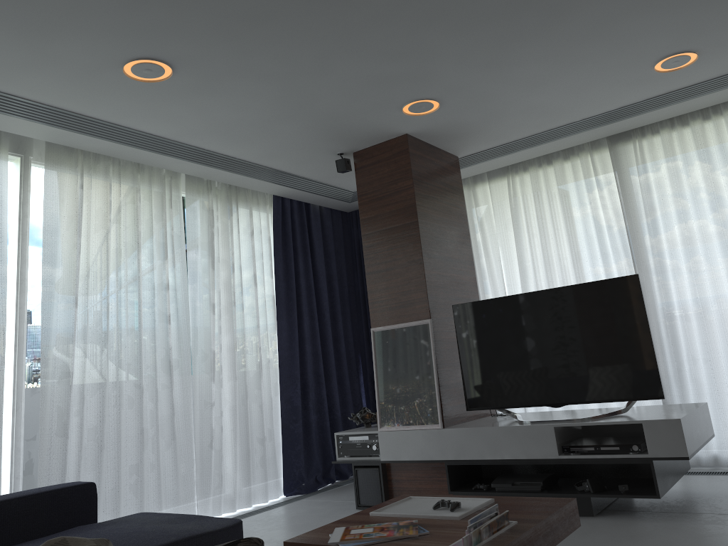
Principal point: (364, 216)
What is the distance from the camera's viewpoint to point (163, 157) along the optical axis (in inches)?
178

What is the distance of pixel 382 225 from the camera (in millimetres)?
4580

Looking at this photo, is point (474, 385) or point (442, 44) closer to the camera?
point (442, 44)

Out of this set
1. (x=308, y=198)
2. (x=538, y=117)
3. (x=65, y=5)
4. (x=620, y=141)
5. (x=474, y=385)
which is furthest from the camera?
(x=308, y=198)

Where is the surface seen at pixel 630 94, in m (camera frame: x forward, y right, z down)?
(4.29, 1.82, -0.84)

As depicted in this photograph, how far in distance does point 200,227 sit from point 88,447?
5.94 ft

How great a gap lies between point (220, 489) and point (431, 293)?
211 centimetres

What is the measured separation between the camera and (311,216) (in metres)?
6.09

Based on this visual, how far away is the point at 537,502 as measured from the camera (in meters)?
2.44

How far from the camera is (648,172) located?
4.97 metres

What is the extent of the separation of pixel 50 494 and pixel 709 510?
340cm

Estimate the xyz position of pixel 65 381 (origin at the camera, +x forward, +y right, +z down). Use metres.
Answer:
(3.83, -1.82, 1.00)

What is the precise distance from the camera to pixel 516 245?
216 inches

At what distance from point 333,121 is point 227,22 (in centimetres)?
137

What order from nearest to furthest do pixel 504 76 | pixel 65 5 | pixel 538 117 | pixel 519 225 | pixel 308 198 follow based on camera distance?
pixel 65 5, pixel 504 76, pixel 538 117, pixel 519 225, pixel 308 198

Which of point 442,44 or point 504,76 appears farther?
point 504,76

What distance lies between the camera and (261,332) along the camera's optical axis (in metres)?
5.30

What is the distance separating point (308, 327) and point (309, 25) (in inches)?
131

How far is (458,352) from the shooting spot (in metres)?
4.44

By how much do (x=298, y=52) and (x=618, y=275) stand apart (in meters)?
3.21

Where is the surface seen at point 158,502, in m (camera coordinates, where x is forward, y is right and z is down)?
(4.15, -1.36, 1.89)

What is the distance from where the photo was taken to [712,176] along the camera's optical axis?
4640 mm

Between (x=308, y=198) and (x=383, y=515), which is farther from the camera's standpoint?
(x=308, y=198)
